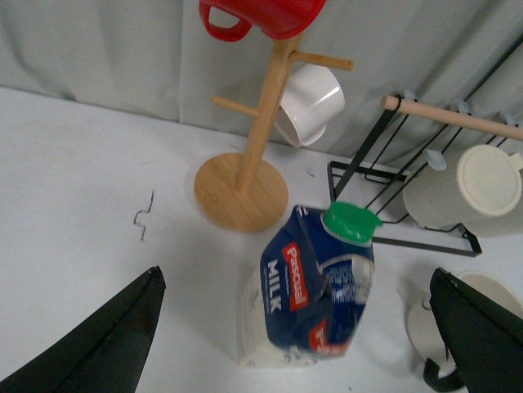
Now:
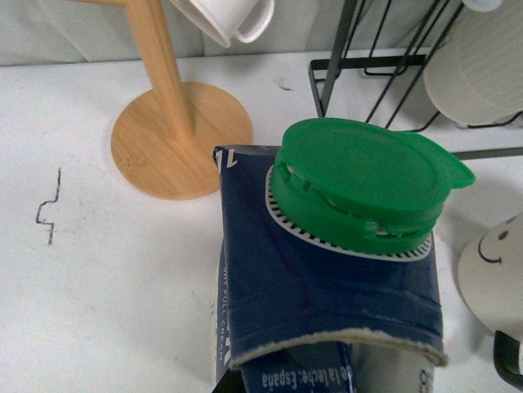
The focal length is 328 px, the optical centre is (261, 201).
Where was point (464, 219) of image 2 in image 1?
[415, 286]
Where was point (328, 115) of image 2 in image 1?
[339, 199]
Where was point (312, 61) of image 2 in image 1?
[332, 161]
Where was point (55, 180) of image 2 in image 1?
[149, 197]
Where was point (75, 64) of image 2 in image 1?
[169, 121]
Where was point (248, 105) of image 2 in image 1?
[285, 179]
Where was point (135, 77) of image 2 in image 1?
[212, 141]
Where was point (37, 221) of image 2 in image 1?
[134, 223]
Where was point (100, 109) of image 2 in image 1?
[185, 157]
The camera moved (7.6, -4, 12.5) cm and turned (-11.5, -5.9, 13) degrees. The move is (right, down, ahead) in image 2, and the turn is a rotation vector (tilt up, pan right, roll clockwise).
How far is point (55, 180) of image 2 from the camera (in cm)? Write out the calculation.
Same point in image 1: (149, 197)
Lens distortion: small
With the camera's turn undone = (149, 197) rotated by (11.5, 5.9, -13) degrees = (179, 153)
Shift in x = 179 - 55 = 124 px
Pixels from centre = 179 - 261 = -82 px
Depth = (focal length * move right - pixels from centre * move ahead) / shift = (328 * 7.6 - (-82) * 12.5) / 124 = (2492.8 - (-1025)) / 124 = 3517.8 / 124 = 28.4 cm
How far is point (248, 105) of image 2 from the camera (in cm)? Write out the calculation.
Same point in image 1: (285, 179)
Lens distortion: small
With the camera's turn undone = (285, 179) rotated by (11.5, 5.9, -13) degrees = (307, 102)
Shift in x = 307 - 248 = 59 px
Pixels from centre = 307 - 261 = 46 px
Depth = (focal length * move right - pixels from centre * move ahead) / shift = (328 * 7.6 - 46 * 12.5) / 59 = (2492.8 - 575) / 59 = 1917.8 / 59 = 32.5 cm
